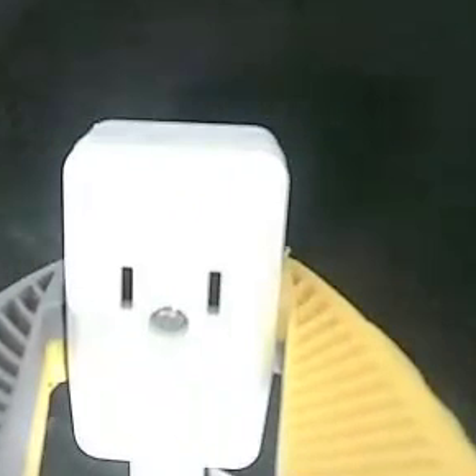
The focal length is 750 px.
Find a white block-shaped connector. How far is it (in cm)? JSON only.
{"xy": [176, 205], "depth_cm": 10.5}
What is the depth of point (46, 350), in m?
0.11
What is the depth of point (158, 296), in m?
0.11
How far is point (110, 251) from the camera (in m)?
0.11
